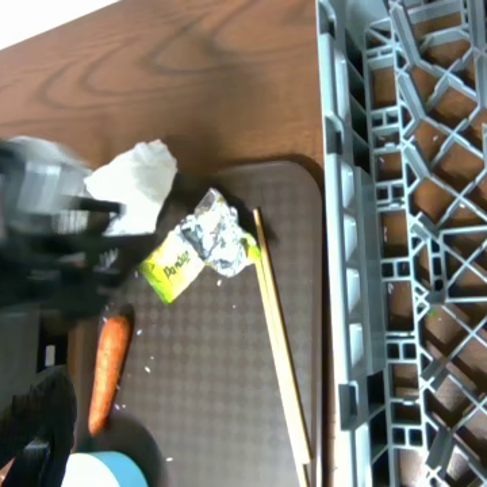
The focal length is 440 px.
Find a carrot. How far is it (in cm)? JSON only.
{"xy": [112, 342], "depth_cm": 47.7}
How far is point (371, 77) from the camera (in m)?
0.41
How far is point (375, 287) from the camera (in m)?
0.36
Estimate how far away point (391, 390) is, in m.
0.36
